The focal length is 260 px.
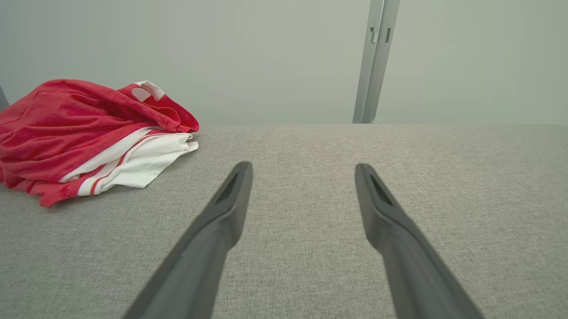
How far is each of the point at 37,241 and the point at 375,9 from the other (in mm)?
738

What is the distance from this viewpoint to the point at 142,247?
224mm

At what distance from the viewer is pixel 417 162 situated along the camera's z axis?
0.334 meters

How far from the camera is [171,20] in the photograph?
60.2cm

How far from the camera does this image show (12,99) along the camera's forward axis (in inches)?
26.66

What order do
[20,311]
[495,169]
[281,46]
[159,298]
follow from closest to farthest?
1. [159,298]
2. [20,311]
3. [495,169]
4. [281,46]

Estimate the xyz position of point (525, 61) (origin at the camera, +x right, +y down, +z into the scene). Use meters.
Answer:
(0.698, -0.285, 0.690)

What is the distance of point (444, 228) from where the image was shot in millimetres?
239

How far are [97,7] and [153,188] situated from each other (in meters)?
0.554

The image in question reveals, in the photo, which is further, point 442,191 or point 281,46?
point 281,46

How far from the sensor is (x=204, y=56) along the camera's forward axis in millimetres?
649

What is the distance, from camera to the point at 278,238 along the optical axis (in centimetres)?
23.1

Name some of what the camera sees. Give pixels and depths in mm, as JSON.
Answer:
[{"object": "red garment", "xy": [76, 133], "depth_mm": 283}]

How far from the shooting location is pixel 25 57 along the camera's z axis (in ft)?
2.041

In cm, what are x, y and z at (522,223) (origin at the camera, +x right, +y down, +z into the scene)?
(24.1, 6.5, 24.4)

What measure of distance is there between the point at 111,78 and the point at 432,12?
838 mm

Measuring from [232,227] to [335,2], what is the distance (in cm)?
66.8
